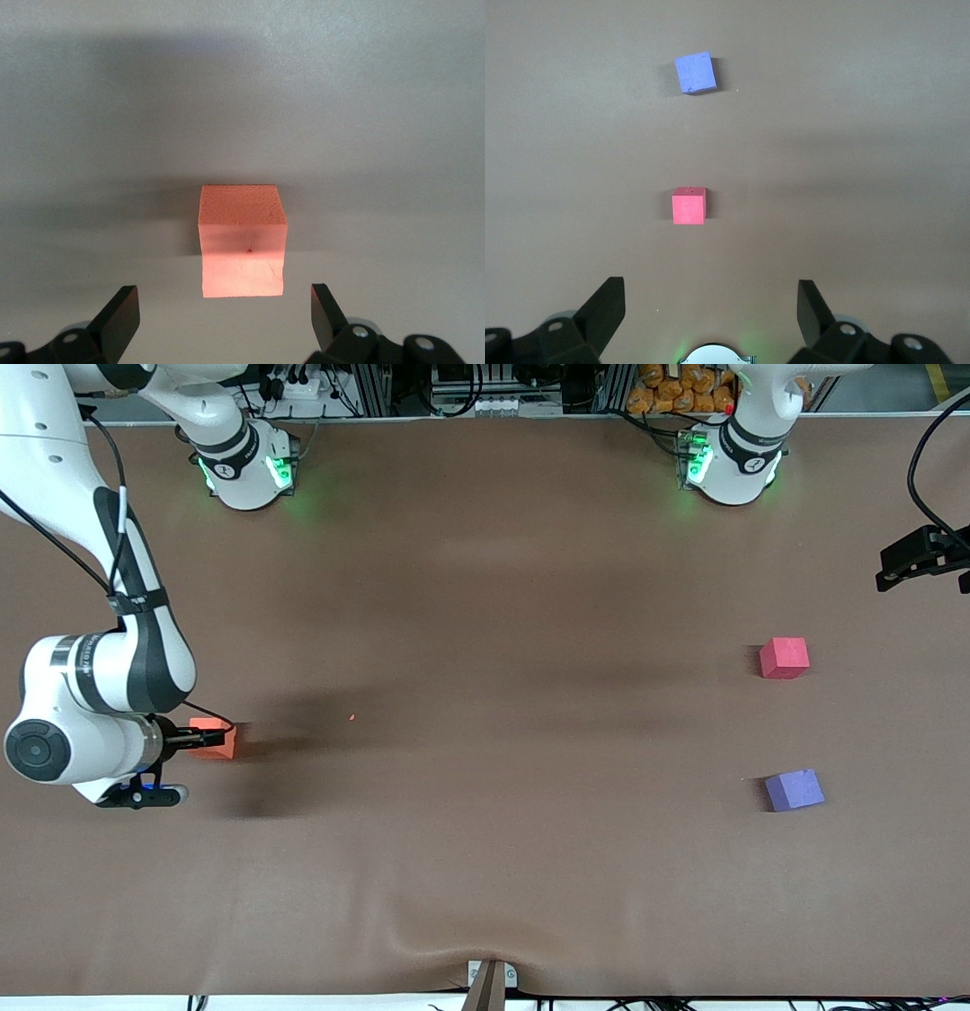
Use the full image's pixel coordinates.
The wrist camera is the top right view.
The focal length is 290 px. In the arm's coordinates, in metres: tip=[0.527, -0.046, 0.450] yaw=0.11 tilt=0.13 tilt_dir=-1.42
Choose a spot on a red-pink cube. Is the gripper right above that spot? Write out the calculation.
Red-pink cube: pixel (689, 205)
Going straight down, the gripper lands at: (723, 168)
Error right in the image ~ -0.067 m
Error up in the image ~ -0.063 m
Image right, in the arm's axes = (cos(yaw), sin(yaw)) = (cos(0.11), sin(0.11)) = (0.994, 0.110)
Image up, in the arm's axes = (-sin(yaw), cos(yaw)) = (-0.110, 0.994)
Move = error right * image right + error up * image up = -0.067 * (0.994, 0.110) + (-0.063) * (-0.110, 0.994) = (-0.060, -0.070) m
Goal = tip + move = (0.527, -0.046) + (-0.060, -0.070) = (0.467, -0.116) m
Length of the move = sqrt((-0.060)**2 + (-0.070)**2) = 0.092 m
Lined up (within 0.02 m)? 0.092 >= 0.02, so no
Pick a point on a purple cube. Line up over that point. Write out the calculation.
Purple cube: pixel (695, 73)
Going straight down, the gripper lands at: (723, 168)
Error right in the image ~ -0.044 m
Error up in the image ~ 0.179 m
Image right, in the arm's axes = (cos(yaw), sin(yaw)) = (cos(0.11), sin(0.11)) = (0.994, 0.110)
Image up, in the arm's axes = (-sin(yaw), cos(yaw)) = (-0.110, 0.994)
Move = error right * image right + error up * image up = -0.044 * (0.994, 0.110) + 0.179 * (-0.110, 0.994) = (-0.063, 0.173) m
Goal = tip + move = (0.527, -0.046) + (-0.063, 0.173) = (0.464, 0.127) m
Length of the move = sqrt((-0.063)**2 + 0.173**2) = 0.184 m
Lined up before moving (within 0.02 m)? 0.184 >= 0.02, so no
